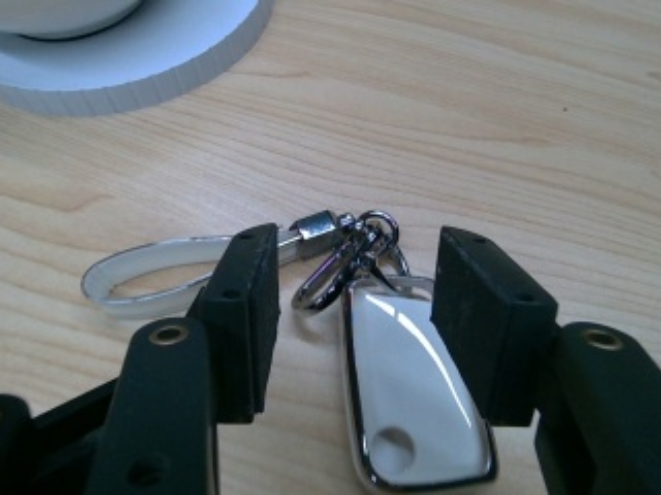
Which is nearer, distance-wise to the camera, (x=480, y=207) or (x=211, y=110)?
(x=480, y=207)

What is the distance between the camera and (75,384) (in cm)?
14.8

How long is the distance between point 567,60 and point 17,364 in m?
0.27

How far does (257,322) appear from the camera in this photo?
0.08 meters

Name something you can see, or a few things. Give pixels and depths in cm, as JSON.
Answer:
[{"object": "bench", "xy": [610, 124], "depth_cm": 20.4}, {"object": "key fob", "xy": [412, 399], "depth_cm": 12.8}]

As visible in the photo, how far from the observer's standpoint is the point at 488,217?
18.0 cm

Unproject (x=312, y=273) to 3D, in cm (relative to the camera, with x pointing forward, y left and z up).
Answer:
(16.7, 0.7, -1.0)

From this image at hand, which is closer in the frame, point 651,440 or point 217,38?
point 651,440

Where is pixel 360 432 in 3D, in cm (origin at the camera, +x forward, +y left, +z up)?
(13.1, -0.9, -5.4)

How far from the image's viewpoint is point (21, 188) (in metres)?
0.18

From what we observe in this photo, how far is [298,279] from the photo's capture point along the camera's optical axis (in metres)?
0.17

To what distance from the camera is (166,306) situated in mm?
160

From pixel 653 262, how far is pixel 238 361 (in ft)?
0.56

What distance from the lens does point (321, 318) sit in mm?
159

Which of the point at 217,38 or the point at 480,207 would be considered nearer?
the point at 480,207

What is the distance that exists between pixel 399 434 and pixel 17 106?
0.22 m

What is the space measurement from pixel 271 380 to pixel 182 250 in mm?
61

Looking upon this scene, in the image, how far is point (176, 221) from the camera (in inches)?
6.97
